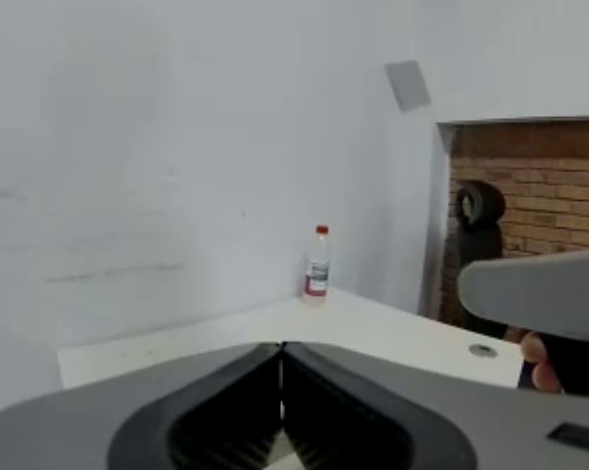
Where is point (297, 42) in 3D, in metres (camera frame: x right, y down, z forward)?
(0.014, -0.583, 0.785)

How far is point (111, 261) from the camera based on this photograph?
21.07 inches

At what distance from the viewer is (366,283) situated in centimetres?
124.1

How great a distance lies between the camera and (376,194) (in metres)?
1.215

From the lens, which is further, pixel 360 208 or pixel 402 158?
pixel 402 158

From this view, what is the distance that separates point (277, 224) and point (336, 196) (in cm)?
28.5

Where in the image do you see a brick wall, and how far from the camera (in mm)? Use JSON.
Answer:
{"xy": [554, 176], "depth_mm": 1021}

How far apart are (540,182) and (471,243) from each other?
0.590 m

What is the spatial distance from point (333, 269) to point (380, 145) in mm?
564

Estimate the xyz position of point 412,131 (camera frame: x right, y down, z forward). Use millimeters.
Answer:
(545, -462, 1260)

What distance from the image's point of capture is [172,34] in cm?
52.5

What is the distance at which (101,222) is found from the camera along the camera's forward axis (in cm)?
51.0

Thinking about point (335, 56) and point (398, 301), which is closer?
point (335, 56)

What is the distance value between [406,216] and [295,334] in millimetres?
848

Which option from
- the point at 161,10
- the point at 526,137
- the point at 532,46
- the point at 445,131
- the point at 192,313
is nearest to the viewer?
the point at 161,10

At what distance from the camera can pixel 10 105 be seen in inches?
13.81

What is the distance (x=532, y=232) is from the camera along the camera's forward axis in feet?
3.628

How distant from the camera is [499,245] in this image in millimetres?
1100
